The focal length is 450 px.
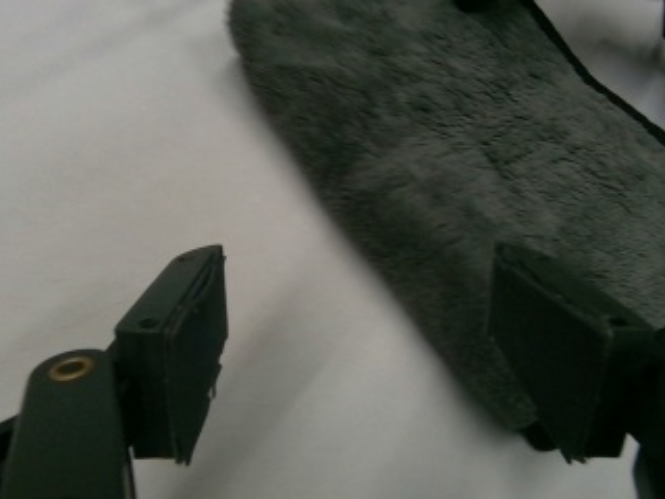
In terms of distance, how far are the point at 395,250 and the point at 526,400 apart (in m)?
0.063

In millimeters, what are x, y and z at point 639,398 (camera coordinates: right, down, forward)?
(46, 22, 70)

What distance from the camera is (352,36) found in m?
0.199

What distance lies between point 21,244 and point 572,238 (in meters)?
0.200

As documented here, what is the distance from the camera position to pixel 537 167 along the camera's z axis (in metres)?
0.196

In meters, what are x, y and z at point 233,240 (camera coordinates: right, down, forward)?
(-0.035, -0.003, 0.159)

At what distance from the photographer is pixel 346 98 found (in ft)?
0.586

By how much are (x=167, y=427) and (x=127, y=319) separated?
0.059ft

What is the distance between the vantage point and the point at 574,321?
0.247 feet

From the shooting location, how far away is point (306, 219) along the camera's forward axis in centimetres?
17.0

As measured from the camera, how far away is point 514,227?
0.174 meters

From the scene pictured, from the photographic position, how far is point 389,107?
0.610 ft

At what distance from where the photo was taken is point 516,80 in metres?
0.222

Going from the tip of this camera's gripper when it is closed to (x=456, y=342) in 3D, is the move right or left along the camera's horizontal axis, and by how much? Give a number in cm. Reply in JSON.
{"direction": "right", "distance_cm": 3.7}

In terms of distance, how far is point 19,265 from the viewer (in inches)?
5.43

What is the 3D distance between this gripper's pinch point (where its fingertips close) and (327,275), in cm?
4.7

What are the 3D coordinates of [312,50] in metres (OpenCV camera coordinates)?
(-0.008, -0.082, 0.187)

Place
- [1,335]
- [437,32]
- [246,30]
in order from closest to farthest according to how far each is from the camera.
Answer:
[1,335]
[246,30]
[437,32]

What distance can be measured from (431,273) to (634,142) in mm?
139

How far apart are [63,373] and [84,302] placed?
0.270 feet

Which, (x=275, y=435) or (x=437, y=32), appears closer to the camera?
(x=275, y=435)

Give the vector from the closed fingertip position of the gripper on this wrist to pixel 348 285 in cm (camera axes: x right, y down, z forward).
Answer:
(0.1, 0.5, 4.7)

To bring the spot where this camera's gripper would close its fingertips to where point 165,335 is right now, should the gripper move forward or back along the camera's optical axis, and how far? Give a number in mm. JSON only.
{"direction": "back", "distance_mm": 47}

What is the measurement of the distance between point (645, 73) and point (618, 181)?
113mm

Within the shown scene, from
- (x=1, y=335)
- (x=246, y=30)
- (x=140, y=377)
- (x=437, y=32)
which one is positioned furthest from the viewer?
(x=437, y=32)

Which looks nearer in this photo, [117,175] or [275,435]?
[275,435]
